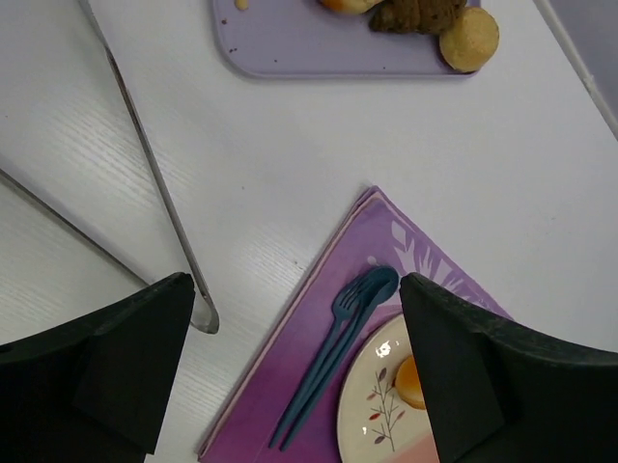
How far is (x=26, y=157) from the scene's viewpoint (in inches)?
9.94

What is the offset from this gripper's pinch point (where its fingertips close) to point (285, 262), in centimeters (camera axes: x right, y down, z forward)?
(-1.8, 0.7, 19.0)

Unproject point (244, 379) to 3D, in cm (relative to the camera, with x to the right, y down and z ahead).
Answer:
(-5.8, 12.3, 32.4)

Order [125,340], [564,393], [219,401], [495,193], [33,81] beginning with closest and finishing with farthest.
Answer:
[564,393]
[125,340]
[33,81]
[219,401]
[495,193]

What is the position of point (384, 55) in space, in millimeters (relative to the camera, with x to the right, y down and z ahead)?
(73, -181, 374)

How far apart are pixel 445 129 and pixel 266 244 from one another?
24.3 cm

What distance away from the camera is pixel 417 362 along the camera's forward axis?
0.428 feet

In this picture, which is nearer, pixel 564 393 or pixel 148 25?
pixel 564 393

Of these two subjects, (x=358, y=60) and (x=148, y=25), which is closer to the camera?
(x=148, y=25)

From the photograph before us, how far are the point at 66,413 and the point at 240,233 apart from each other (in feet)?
0.823

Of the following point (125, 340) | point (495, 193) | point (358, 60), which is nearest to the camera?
point (125, 340)

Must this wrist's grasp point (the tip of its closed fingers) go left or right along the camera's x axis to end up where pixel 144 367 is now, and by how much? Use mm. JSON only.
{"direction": "left", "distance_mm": 42}

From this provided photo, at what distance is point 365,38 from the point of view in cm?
36.4

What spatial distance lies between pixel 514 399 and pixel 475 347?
0.054 feet

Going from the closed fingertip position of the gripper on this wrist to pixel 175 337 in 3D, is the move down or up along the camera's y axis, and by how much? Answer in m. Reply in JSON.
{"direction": "down", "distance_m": 0.019}

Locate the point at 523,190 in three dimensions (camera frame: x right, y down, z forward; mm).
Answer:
(274, -60, 484)

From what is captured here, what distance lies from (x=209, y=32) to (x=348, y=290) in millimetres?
254

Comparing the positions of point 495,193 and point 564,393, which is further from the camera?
point 495,193

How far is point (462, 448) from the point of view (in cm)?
9.2

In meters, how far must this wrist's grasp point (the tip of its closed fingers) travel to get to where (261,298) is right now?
0.190

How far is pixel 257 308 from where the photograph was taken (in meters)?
0.330

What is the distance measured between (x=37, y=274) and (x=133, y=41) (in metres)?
0.182

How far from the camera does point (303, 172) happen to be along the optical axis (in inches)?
13.56

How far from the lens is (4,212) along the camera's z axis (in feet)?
0.815

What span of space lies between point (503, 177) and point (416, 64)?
0.597ft

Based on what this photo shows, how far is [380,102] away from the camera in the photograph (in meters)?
0.379

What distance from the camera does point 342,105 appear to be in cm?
36.0
